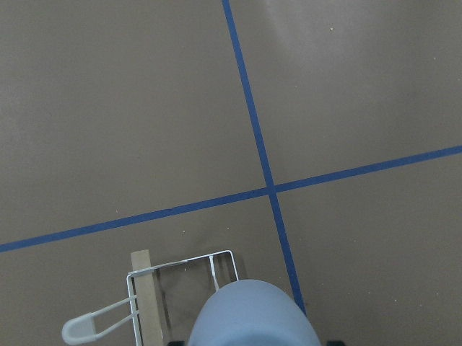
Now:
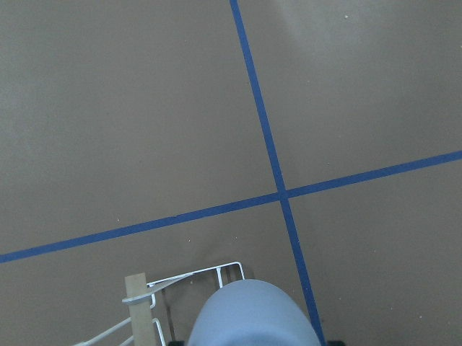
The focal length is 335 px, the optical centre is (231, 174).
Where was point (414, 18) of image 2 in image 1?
[391, 31]
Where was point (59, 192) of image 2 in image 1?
[60, 185]
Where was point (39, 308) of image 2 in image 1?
[39, 294]
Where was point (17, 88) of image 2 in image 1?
[20, 86]
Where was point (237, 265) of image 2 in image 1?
[229, 253]
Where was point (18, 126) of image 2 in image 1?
[21, 122]
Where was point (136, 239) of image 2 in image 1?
[134, 230]
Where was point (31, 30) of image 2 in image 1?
[34, 32]
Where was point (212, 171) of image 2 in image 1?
[206, 167]
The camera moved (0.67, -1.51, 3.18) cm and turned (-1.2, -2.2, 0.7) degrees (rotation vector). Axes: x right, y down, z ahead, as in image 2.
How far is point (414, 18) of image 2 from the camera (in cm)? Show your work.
In image 1: (391, 31)
Lens distortion: small
Without the rotation = (391, 31) rotated by (1.2, 2.2, -0.7) degrees = (407, 18)
Disparity in x = 407 - 414 = -7 px, too small to triangulate
Depth ≈ 43.6 cm
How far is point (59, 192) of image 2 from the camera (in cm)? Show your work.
In image 1: (60, 185)
Lens distortion: small
Without the rotation = (60, 185) rotated by (1.2, 2.2, -0.7) degrees = (76, 180)
Disparity in x = 76 - 59 = 17 px
Pixels from centre = 76 - 231 = -155 px
Depth = (focal length × move right - pixels from centre × move ahead) / disparity = (335 × 0.67 - (-155) × 3.18) / 17 = (224.45 - (-492.9)) / 17 = 717.35 / 17 = 42.2 cm
